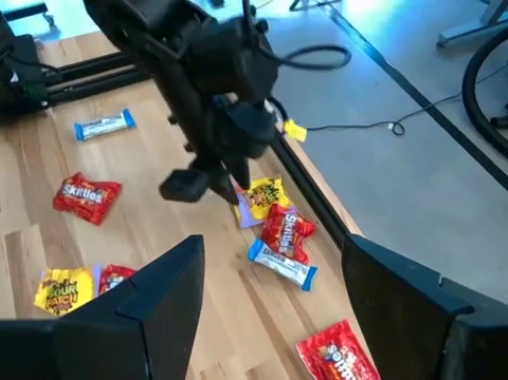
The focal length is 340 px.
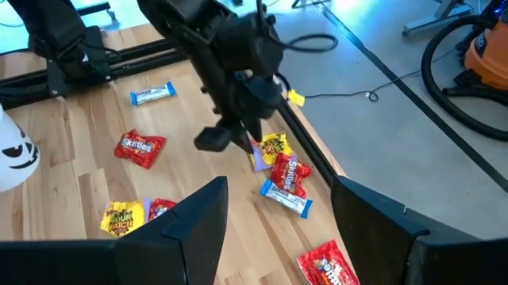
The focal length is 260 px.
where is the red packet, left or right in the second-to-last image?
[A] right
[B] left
B
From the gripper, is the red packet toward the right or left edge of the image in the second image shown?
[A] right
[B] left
B
